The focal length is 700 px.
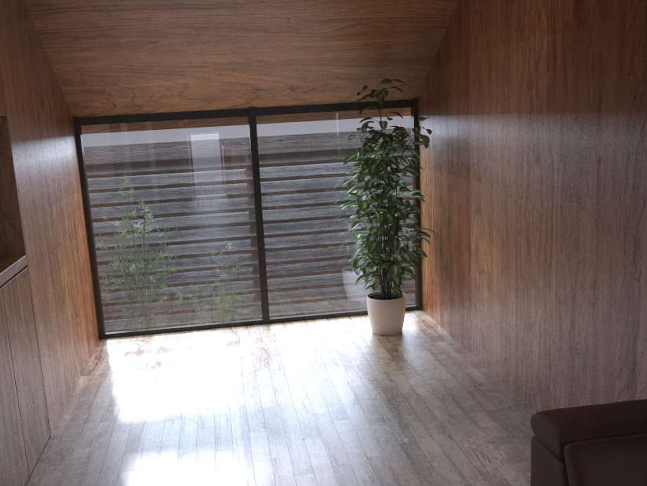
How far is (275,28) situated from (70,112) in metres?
1.53

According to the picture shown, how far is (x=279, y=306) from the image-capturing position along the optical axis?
203 inches

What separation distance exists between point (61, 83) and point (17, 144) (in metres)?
1.20

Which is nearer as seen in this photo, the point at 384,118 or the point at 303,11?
the point at 303,11

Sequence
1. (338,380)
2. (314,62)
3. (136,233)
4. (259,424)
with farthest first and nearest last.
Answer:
(136,233), (314,62), (338,380), (259,424)

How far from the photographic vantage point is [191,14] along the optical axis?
391 cm

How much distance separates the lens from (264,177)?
4.99 meters

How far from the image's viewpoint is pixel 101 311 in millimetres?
4965

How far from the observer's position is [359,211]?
4498 millimetres

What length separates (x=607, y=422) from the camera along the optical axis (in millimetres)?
2050

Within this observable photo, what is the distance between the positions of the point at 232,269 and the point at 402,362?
4.97ft

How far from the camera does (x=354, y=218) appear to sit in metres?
4.71

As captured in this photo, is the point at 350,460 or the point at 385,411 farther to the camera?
the point at 385,411

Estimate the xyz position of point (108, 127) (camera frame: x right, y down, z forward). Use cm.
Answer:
(-147, -79, 476)

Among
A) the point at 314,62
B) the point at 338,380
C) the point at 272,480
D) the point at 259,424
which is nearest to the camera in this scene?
the point at 272,480

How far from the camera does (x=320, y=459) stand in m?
3.07

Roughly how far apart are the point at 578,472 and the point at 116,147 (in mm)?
3802

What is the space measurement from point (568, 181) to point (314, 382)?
1798 millimetres

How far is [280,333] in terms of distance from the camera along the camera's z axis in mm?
4903

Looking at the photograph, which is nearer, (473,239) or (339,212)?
(473,239)

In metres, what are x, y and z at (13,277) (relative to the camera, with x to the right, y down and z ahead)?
(-1.36, 0.15, 3.05)

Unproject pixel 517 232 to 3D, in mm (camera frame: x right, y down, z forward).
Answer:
(967, -51, 3528)

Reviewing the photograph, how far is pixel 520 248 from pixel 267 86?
6.78 feet
